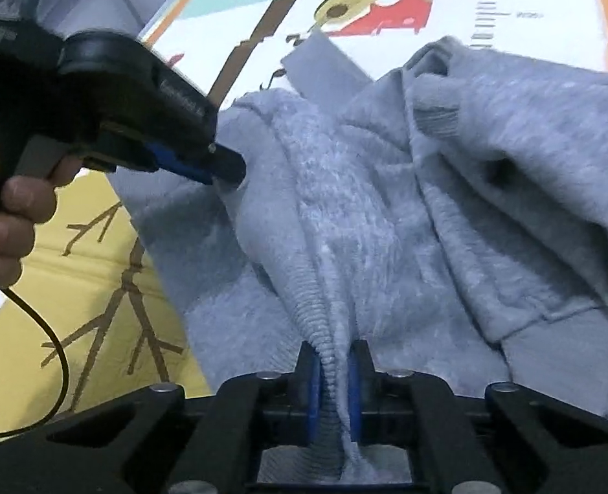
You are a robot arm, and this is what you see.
Is the spot at pixel x=121, y=233 less than 19 cm from the camera? Format: JSON -> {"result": false}
how far away is the spot at pixel x=32, y=96 from the camera in this shot
Answer in centimetres. Format: JSON -> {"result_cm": 17.6}
Now find how far the spot at pixel x=329, y=2 is from the spot at pixel x=121, y=233. Answer in centimetres. Format: JSON -> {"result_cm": 35.9}
What is the depth value of the spot at pixel x=526, y=480? Answer in centimetres. Format: JSON -> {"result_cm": 6.2}
how far away is the spot at pixel x=56, y=437 from the camera in this shot
Answer in centimetres. Format: JSON -> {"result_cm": 6.7}
What depth would a depth sensor at the camera report for the spot at pixel x=2, y=99? Answer in centimetres. Format: JSON -> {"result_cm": 17.1}
Work out how far the spot at pixel x=329, y=2 is from the camera's viewpoint. Answer in centimetres. Format: JSON -> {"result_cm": 52.6}
please estimate depth for the spot at pixel x=493, y=20
Answer in centimetres. Format: JSON -> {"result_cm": 42.3}
